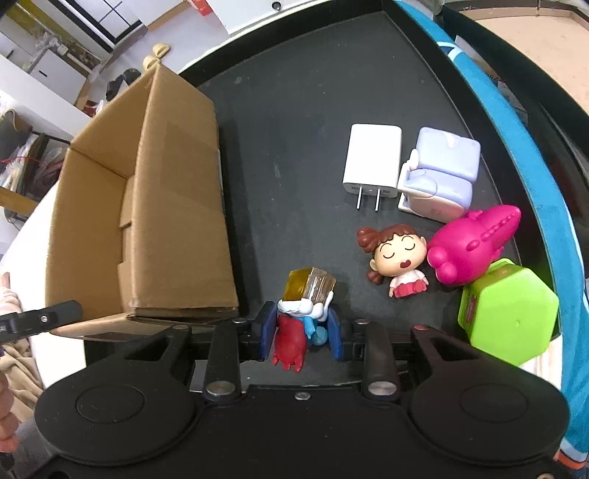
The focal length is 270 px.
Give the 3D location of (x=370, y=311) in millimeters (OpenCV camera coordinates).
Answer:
(44, 43, 173)

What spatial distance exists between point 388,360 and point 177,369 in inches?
2.37

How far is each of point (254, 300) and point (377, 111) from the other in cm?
18.1

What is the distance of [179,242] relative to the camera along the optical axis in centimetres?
14.6

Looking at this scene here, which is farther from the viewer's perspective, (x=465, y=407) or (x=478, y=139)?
(x=478, y=139)

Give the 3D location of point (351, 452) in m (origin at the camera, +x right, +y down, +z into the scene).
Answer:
(0.009, 0.037, 0.039)

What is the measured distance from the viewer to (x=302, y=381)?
174mm

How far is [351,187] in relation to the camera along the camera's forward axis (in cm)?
18.6

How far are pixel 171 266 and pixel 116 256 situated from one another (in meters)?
0.17

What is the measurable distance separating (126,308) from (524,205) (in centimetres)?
35.0

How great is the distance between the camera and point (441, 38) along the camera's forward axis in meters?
0.20

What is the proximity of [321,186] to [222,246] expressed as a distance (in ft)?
0.28

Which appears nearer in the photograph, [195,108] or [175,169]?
[175,169]

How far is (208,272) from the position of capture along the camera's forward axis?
0.16 m

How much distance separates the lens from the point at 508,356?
9.9cm

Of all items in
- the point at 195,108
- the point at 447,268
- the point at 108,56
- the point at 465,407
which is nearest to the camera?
the point at 465,407

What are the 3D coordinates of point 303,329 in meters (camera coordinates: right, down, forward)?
(0.000, 0.042, 0.133)

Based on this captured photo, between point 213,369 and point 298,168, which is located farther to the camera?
point 298,168

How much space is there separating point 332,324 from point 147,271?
0.304 ft

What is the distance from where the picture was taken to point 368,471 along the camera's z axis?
0.03 m

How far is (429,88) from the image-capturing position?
189 mm

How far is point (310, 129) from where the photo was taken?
220 mm

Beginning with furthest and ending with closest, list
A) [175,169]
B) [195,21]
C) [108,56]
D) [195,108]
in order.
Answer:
[108,56] > [195,21] > [195,108] > [175,169]
